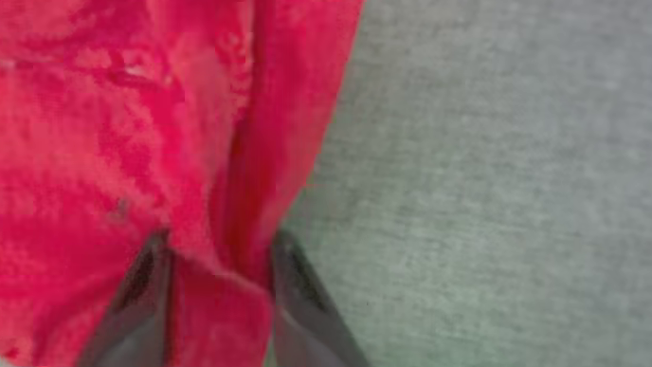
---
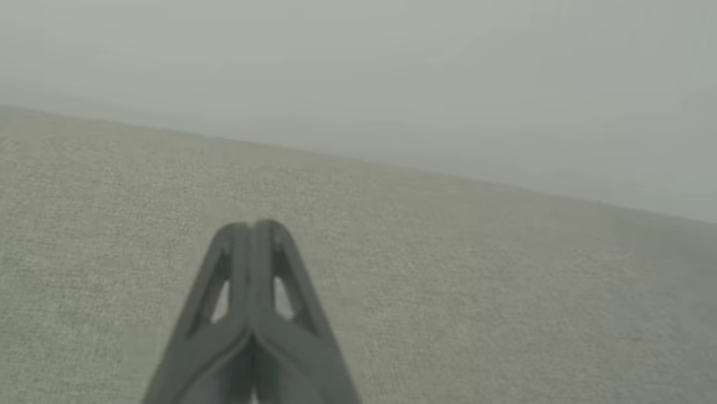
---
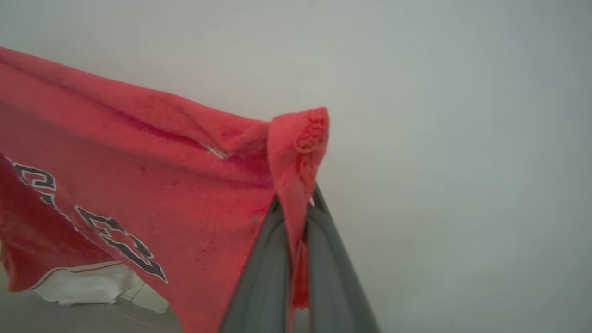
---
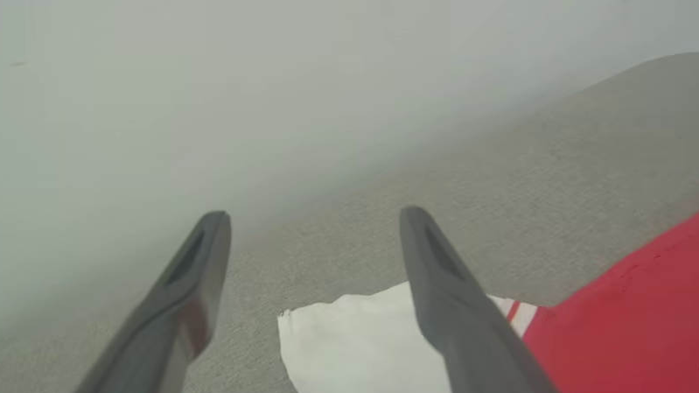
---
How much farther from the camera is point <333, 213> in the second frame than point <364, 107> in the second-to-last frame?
180 millimetres
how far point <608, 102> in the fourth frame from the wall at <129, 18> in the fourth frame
about 513 millimetres
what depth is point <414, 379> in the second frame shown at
about 280 millimetres
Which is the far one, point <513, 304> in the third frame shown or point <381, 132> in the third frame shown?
point <513, 304> in the third frame shown
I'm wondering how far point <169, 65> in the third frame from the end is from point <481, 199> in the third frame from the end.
about 337 millimetres
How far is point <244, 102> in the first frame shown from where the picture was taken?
about 86 millimetres
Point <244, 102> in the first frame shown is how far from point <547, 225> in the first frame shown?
about 63 millimetres
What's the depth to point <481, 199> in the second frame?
about 475 millimetres
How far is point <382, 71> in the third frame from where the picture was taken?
about 192 millimetres
